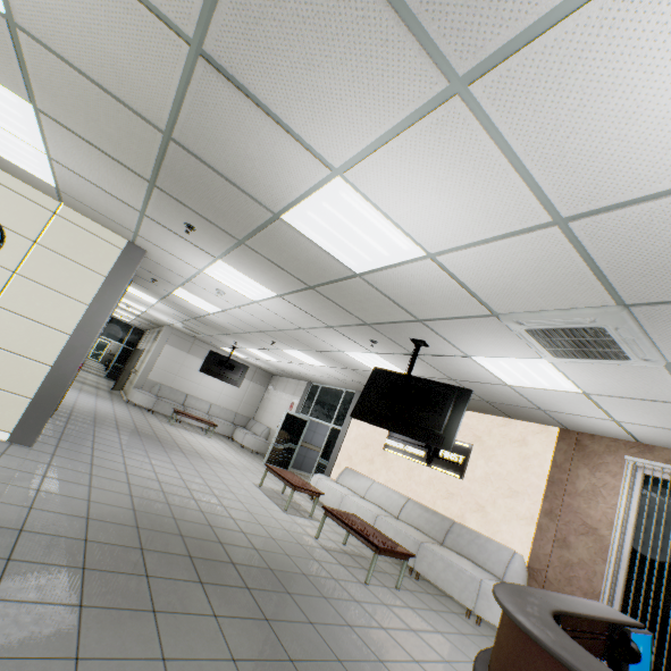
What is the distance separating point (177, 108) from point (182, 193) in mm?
1195

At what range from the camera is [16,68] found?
9.24ft

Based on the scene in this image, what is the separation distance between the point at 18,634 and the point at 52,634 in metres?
0.17

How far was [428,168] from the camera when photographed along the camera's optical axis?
213 centimetres

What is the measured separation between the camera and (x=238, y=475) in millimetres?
8882

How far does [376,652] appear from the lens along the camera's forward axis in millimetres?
3356

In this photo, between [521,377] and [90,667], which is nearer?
[90,667]

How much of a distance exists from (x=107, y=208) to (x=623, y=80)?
5394mm

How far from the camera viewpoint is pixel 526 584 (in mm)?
5519

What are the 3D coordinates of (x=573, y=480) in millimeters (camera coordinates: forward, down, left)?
(5741, 2352, -3855)

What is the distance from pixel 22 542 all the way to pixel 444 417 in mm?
4249

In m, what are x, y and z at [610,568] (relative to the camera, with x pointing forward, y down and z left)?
(4.90, 3.24, -3.82)

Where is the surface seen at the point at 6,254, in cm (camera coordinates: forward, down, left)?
(507, -109, 449)

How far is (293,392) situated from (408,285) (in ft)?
38.7

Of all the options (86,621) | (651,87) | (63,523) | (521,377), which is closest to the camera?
(651,87)

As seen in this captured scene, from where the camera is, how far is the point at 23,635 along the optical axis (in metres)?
2.08

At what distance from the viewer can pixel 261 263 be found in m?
4.55

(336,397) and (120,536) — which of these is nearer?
(120,536)

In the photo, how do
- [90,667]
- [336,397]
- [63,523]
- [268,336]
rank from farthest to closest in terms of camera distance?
[336,397], [268,336], [63,523], [90,667]

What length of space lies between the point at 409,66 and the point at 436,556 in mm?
6683

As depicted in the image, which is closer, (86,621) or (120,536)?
(86,621)

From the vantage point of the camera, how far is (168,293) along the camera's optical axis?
862cm

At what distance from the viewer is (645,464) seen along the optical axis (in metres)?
5.13
